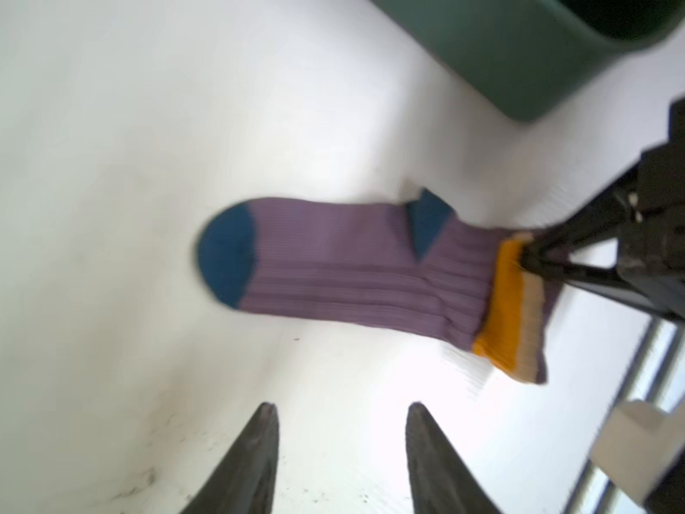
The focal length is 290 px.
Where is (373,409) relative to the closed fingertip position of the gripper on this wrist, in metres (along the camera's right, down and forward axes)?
(0.023, 0.051, 0.110)

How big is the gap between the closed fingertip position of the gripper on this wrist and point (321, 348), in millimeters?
116

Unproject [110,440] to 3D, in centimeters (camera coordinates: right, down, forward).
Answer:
(-16.9, 12.5, 20.9)

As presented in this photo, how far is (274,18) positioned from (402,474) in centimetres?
33.7

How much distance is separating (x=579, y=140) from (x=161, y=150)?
12.65 inches

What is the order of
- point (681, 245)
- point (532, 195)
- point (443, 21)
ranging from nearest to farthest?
point (681, 245)
point (443, 21)
point (532, 195)

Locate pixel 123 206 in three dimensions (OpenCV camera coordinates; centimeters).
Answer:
(-16.9, -3.7, 22.2)

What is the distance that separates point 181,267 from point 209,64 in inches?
5.99

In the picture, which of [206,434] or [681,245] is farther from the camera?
[206,434]

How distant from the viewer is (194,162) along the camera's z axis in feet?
0.731

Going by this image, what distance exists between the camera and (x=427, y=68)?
223 millimetres

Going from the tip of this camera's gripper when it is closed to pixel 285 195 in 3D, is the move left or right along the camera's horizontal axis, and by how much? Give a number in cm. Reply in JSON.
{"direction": "left", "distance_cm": 4.3}

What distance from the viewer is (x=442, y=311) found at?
0.665ft

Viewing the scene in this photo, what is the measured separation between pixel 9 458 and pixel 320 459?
0.748 ft

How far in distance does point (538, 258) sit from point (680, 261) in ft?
0.276

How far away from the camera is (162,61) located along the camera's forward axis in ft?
0.756

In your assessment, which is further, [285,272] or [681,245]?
[285,272]

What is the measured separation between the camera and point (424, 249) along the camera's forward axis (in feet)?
0.688

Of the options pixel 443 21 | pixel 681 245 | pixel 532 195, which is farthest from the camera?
pixel 532 195

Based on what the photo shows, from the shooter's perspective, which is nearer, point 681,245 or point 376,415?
point 681,245

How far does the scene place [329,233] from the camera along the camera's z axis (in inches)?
8.46

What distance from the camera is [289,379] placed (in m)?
0.208

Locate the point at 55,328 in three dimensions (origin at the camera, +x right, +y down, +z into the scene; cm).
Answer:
(-21.6, 5.1, 21.6)

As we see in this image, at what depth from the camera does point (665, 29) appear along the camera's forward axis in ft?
0.442

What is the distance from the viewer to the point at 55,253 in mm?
221

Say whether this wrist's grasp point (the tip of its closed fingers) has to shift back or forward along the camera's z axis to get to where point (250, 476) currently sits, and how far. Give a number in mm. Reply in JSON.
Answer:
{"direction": "back", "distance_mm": 26}

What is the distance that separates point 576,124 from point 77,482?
44.4 centimetres
